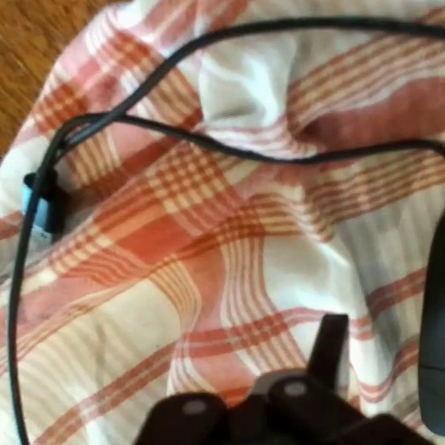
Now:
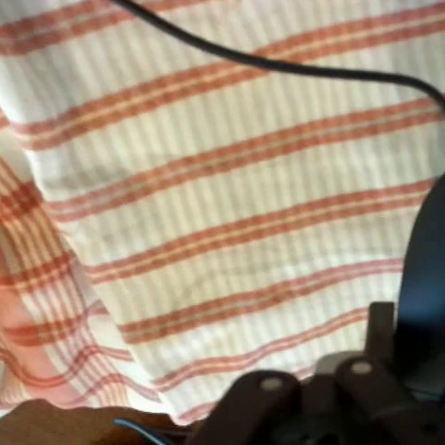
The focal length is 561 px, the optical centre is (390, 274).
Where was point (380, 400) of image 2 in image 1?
on the gripper
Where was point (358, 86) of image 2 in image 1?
out of view
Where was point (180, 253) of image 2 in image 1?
out of view
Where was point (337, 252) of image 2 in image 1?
out of view
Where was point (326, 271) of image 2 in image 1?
out of view
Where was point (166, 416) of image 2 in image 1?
out of view
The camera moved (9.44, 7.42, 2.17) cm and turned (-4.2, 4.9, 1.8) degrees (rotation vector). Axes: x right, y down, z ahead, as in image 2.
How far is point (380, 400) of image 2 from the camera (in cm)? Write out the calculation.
Same point in image 1: it moves with the camera, so can't triangulate
Estimated depth ~ 10.7 cm
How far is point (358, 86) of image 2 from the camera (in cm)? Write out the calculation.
Same point in image 1: out of view, so can't triangulate
Estimated depth ~ 20.0 cm
